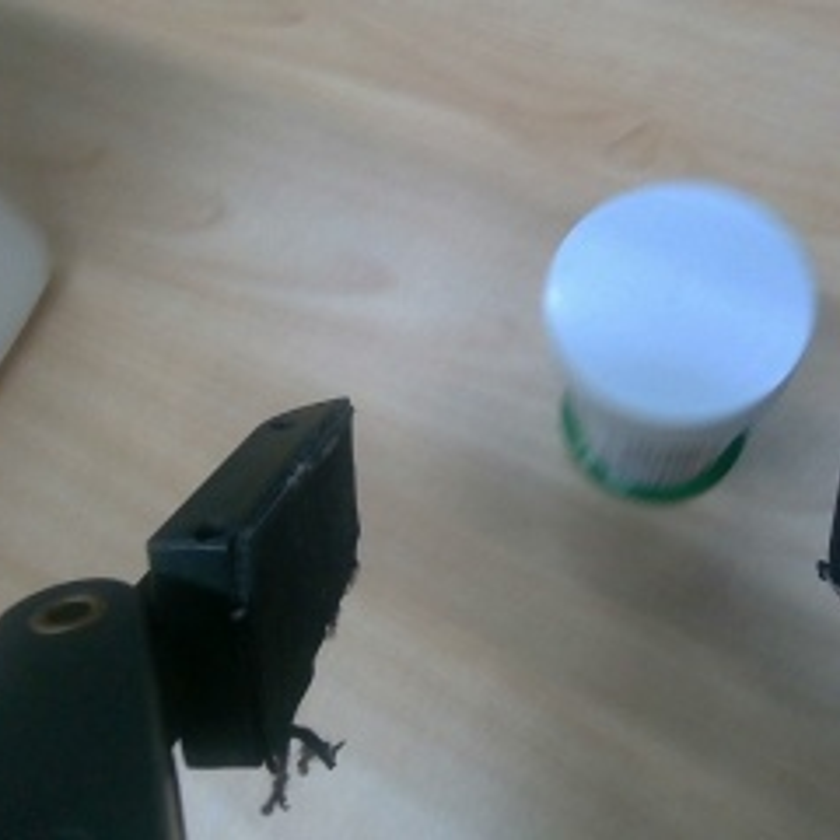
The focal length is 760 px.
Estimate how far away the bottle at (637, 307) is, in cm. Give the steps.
True span: about 3.9 cm
Endpoints: (562, 246), (763, 409)
Span in the image = sqrt((763 - 562)^2 + (409 - 246)^2) = 259 px
Distance from the camera = focal length * true span / span in the image = 760 * 3.9 / 259 = 11.4 cm
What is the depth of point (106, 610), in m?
0.066
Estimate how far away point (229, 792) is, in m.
0.147
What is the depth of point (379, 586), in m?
0.158
